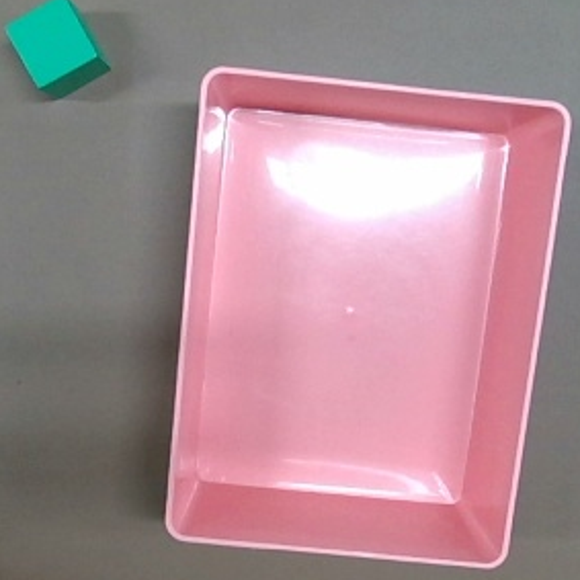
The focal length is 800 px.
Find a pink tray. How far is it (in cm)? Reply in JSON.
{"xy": [378, 222], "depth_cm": 62.5}
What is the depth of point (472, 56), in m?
0.607
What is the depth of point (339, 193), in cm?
62.2
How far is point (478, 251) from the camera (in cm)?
62.8
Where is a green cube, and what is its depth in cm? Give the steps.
Position in the image: (54, 39)
Edges: (25, 66), (89, 30)
Span in pixels = sqrt((89 - 25)^2 + (66 - 30)^2) = 73 px
Actual span ≈ 5.3 cm
Distance from the camera = focal length * actual span / span in pixels = 800 * 5.3 / 73 = 58.1 cm
